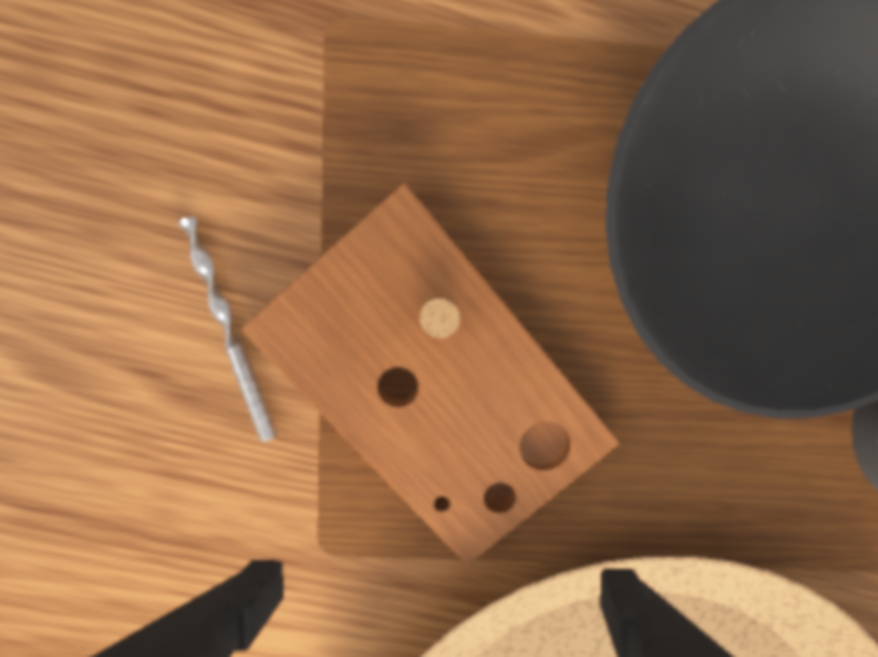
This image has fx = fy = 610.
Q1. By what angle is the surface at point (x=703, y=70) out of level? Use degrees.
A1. approximately 44 degrees

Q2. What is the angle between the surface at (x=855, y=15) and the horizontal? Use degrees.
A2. approximately 53 degrees

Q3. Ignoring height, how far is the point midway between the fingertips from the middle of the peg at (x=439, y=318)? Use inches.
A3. approximately 1.5 inches

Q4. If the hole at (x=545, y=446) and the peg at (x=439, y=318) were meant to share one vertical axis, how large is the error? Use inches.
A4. approximately 2.7 inches

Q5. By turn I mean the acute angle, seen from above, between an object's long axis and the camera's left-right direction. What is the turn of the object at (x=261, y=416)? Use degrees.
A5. approximately 74 degrees

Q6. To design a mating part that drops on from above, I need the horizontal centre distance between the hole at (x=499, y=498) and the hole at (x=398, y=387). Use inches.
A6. approximately 2.5 inches

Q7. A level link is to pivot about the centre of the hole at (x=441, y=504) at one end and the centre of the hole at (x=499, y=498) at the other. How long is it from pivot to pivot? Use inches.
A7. approximately 0.9 inches

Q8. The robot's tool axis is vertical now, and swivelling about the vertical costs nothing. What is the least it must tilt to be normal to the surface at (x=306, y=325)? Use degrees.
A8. approximately 0 degrees

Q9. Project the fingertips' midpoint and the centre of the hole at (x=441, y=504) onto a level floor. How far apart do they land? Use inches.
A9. approximately 1.5 inches

